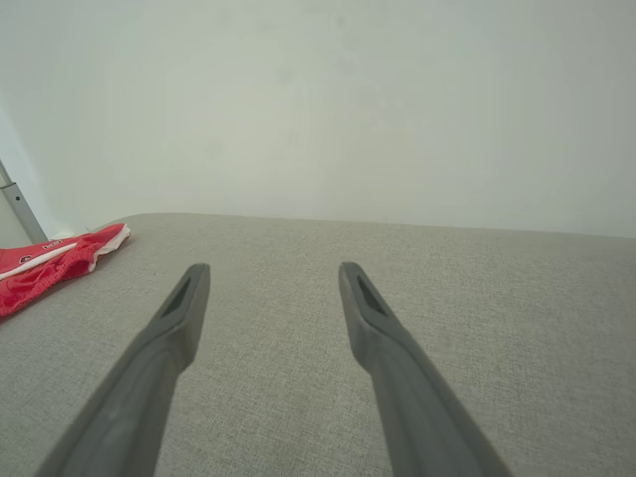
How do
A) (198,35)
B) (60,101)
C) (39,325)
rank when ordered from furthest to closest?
(60,101), (198,35), (39,325)

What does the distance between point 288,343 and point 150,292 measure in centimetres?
15.9

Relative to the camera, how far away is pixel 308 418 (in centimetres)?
18.7

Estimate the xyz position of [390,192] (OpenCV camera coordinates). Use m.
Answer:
(0.118, -0.076, 0.551)

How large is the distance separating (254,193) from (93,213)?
0.545 m

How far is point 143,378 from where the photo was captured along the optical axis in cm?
6.4

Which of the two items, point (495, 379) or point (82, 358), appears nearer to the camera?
point (495, 379)

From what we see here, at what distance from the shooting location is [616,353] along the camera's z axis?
207 millimetres

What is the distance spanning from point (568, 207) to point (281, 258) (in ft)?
1.348

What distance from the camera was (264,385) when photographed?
0.206m

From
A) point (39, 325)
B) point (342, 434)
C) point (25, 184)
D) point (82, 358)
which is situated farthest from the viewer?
point (25, 184)

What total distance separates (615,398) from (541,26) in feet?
1.344

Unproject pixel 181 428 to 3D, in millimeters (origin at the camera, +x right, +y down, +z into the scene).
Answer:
(-82, 114, 187)

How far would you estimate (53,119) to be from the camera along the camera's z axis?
0.751 m

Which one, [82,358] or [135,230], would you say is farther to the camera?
[135,230]

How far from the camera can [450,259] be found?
31.6 centimetres

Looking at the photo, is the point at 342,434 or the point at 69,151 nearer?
the point at 342,434

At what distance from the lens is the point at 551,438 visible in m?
0.168

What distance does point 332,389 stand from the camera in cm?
20.0

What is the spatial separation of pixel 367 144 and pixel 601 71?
0.289 m

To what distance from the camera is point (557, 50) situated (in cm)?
39.9

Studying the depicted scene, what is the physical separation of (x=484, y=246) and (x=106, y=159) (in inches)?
32.31

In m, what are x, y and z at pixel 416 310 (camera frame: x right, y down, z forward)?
(0.073, 0.054, 0.253)
